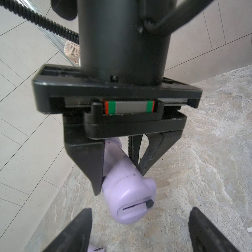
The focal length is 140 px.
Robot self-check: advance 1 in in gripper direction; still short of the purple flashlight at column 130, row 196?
no
